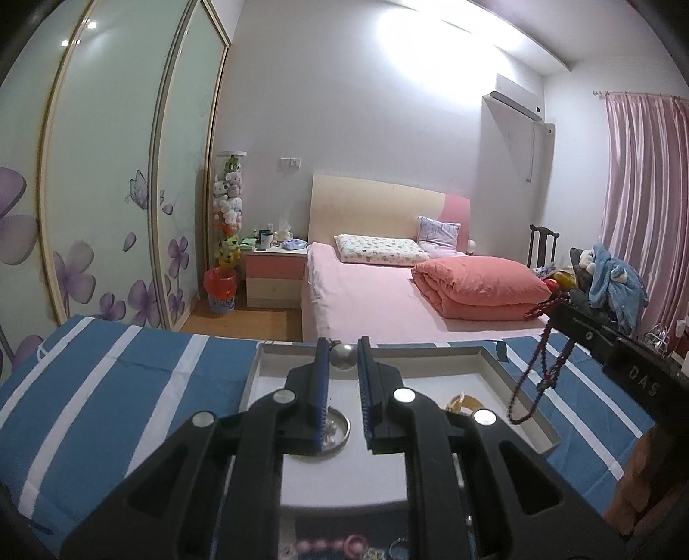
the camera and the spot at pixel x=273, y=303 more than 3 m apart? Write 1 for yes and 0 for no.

0

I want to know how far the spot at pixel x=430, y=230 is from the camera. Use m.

2.146 m

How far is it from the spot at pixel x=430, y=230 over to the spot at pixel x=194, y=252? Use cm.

193.5 cm

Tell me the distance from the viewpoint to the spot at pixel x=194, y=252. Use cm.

180.3 cm

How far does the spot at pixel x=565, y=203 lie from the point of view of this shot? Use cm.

202.8 cm

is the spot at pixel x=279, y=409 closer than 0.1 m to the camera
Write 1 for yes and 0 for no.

1

